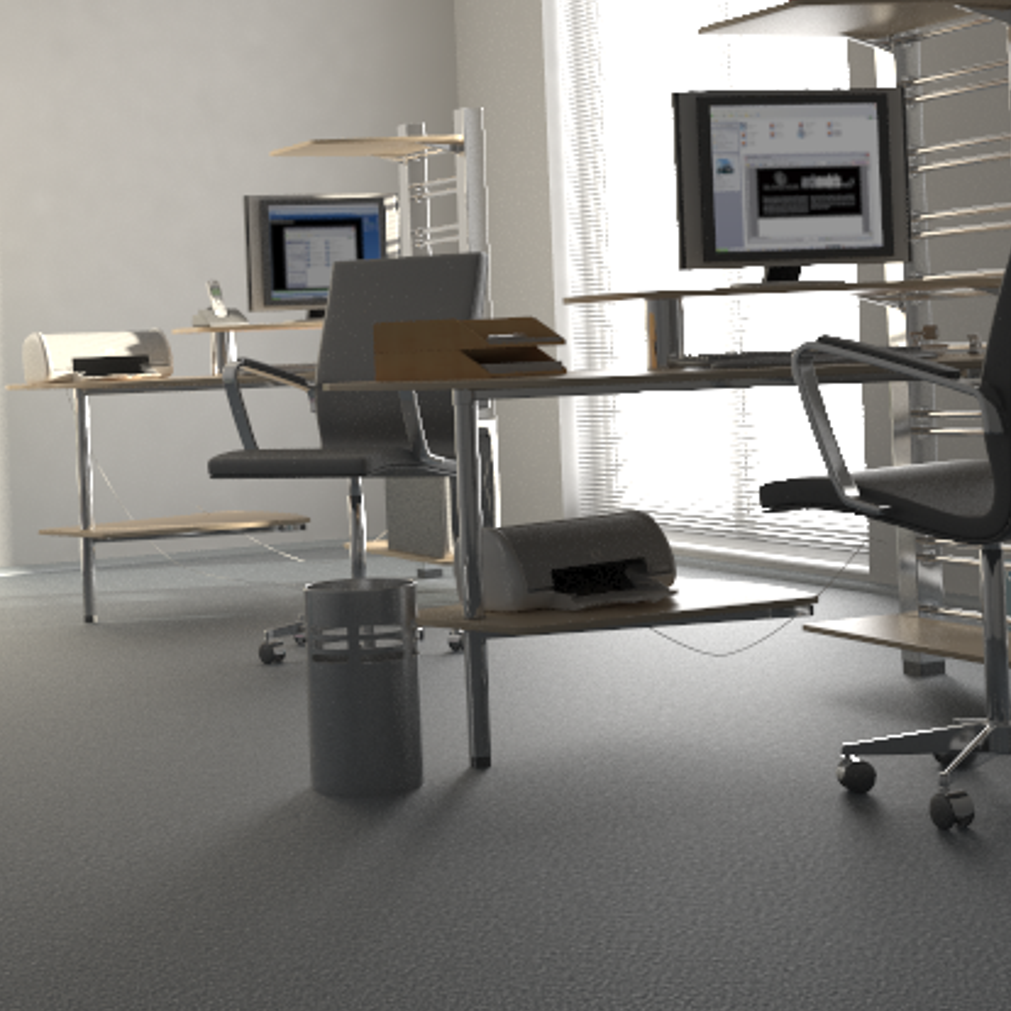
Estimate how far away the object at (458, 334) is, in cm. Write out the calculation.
Edges: (373, 337), (554, 331)
True span ~ 35.7 cm
Apparent span = sqrt((554 - 373)**2 + (337 - 331)**2) = 181 px
Focal length ~ 2170 px
Depth = focal length * true span / apparent span = 2170 * 35.7 / 181 = 428.0 cm
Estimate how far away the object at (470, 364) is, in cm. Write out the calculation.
Edges: (377, 372), (561, 361)
True span ~ 36.4 cm
Apparent span = sqrt((561 - 377)**2 + (372 - 361)**2) = 184 px
Depth = focal length * true span / apparent span = 2170 * 36.4 / 184 = 429.3 cm
